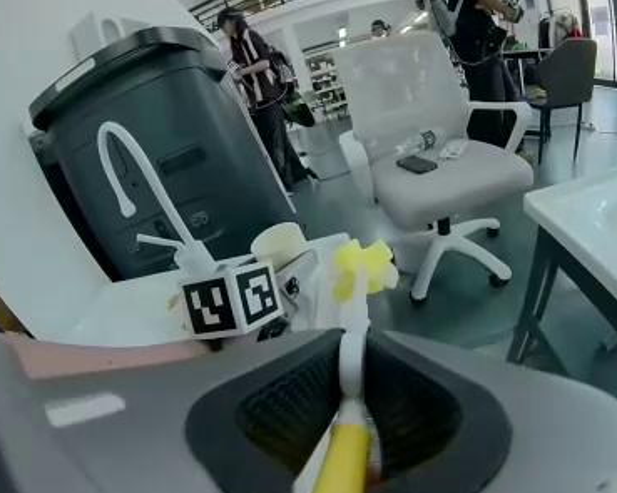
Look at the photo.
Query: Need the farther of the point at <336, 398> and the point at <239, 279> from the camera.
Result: That's the point at <239, 279>.
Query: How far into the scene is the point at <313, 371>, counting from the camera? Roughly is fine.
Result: The point at <313, 371> sits about 9 cm away.
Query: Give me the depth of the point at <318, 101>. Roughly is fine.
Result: About 479 cm from the camera.
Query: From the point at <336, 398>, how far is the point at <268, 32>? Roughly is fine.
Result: Looks like 601 cm.
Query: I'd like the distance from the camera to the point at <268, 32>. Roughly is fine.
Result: It's 412 cm away.
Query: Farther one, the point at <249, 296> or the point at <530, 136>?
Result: The more distant is the point at <530, 136>.
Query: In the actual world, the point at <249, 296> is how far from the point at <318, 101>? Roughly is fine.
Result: I'd say 550 cm.
